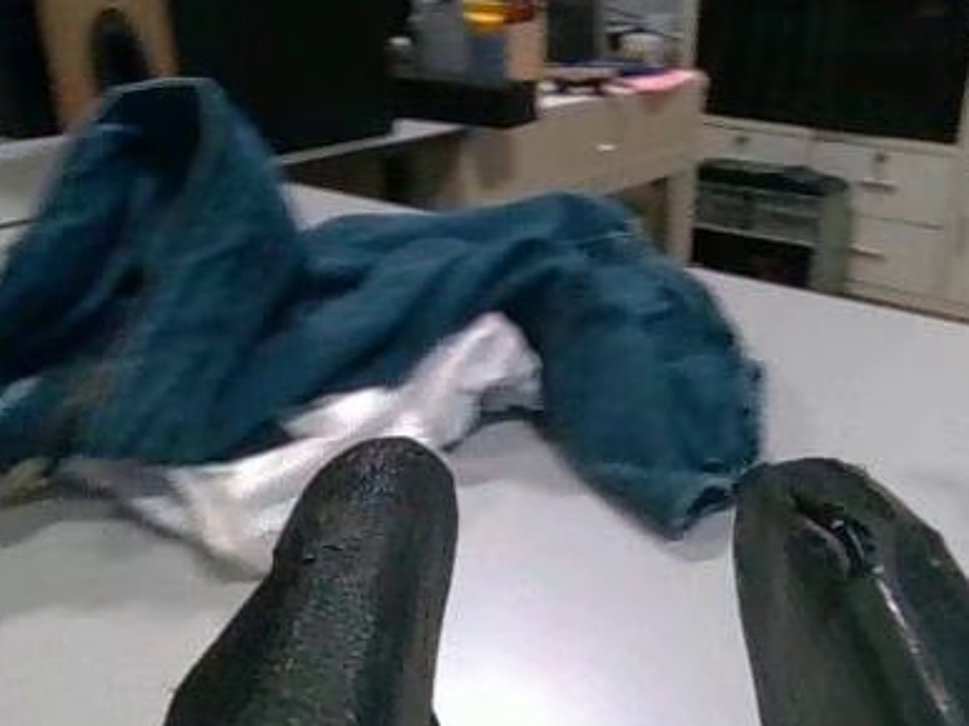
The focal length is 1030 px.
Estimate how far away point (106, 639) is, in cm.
32.1
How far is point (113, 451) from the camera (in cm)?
34.9
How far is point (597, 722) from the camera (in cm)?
28.3
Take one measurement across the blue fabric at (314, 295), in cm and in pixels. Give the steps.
Physical size ≈ 29.2 cm
Edge pixels: (2, 265), (735, 336)
Size in pixels = sqrt((735 - 2)^2 + (336 - 265)^2) = 736 px
